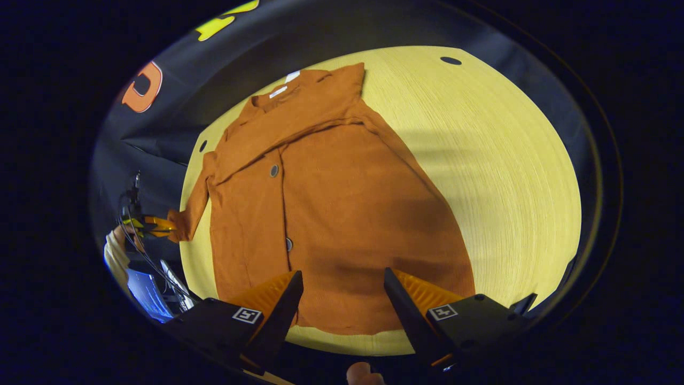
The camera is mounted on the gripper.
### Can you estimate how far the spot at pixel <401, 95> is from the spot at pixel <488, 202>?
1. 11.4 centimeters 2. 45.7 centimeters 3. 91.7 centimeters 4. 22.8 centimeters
4. 22.8 centimeters

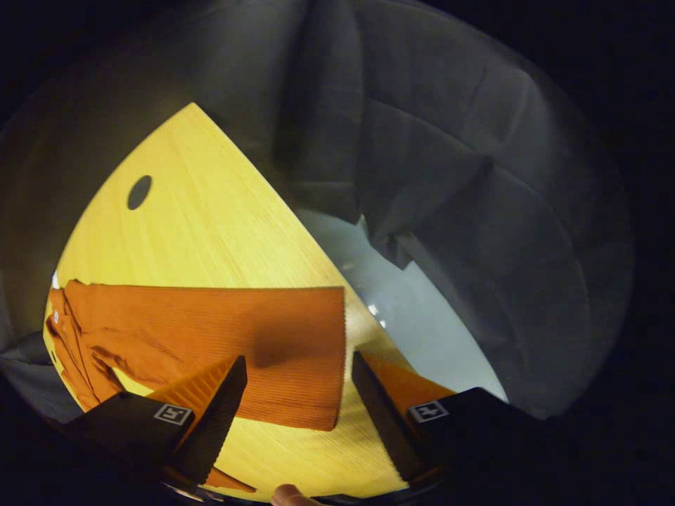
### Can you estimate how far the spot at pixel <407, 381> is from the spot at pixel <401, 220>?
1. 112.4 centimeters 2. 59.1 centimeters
2. 59.1 centimeters

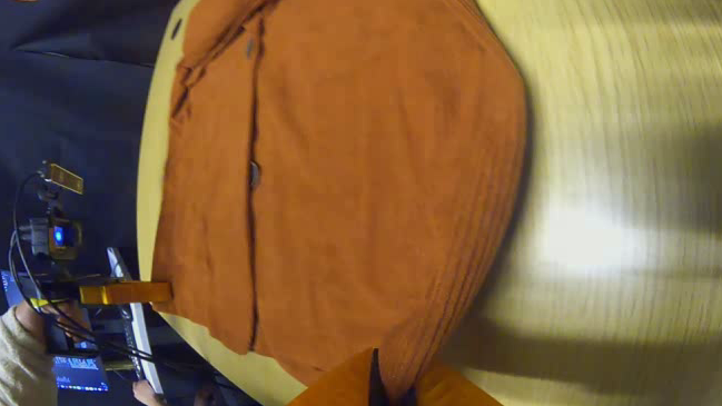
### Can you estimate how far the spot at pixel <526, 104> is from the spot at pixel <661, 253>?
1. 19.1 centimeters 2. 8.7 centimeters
2. 8.7 centimeters

